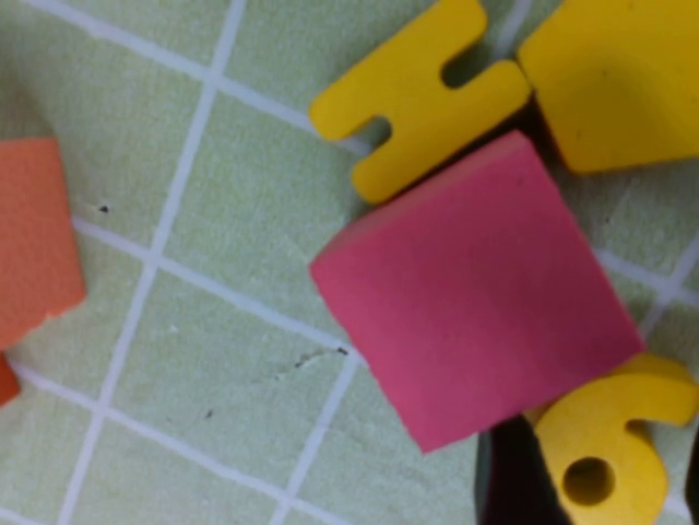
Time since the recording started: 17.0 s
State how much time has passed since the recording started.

17.0 s

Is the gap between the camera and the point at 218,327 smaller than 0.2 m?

Yep

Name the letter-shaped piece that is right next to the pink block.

The yellow H

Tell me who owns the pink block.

I can't tell who owns it from the photo.

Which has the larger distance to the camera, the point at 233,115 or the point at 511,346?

That would be the point at 233,115.

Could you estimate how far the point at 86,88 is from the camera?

About 0.152 m from the camera.

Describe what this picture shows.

A close-up of a pink block, yellow pieces shaped like an H and a 6 or 9, another yellow piece and some orange pieces on a green surface with pale grid lines.

